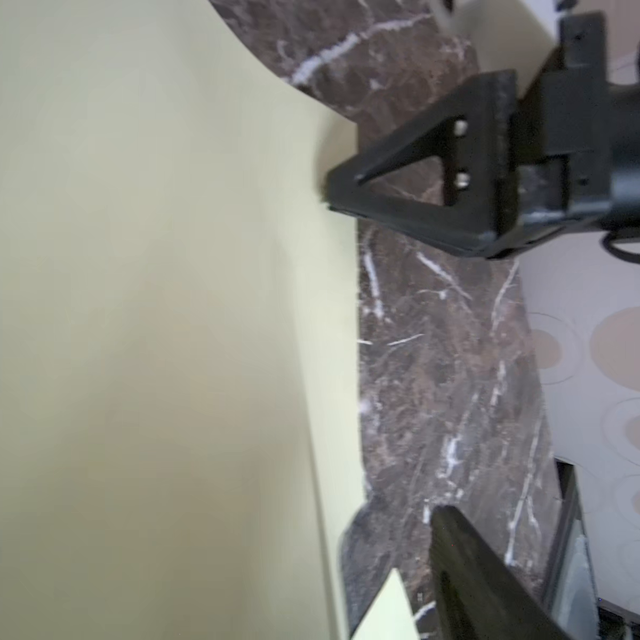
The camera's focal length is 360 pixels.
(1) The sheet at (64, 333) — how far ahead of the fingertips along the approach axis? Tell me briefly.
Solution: Roughly 3.3 cm ahead of the tips.
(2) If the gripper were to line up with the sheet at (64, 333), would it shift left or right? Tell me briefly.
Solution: Left, I think.
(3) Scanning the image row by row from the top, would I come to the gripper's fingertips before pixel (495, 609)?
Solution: Yes.
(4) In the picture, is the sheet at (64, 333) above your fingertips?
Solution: Yes.
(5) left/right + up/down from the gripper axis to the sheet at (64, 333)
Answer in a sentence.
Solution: Go 7.9 cm left and 3.5 cm up.
